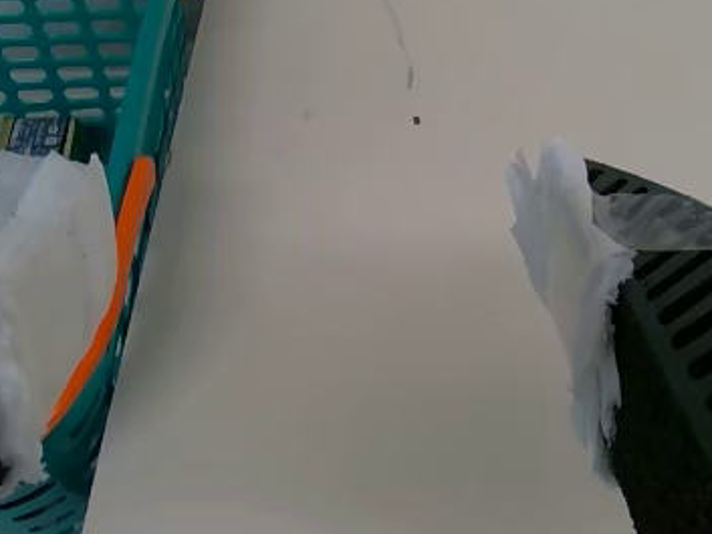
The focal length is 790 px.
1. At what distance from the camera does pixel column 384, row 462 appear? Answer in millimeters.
309 millimeters.
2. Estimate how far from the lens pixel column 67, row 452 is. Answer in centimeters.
28.8 centimeters.
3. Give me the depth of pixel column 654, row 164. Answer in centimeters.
39.2 centimeters.
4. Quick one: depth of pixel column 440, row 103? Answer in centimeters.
42.1 centimeters.
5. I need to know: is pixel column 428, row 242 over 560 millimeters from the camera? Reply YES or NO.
NO.
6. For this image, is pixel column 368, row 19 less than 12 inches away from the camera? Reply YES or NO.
NO.
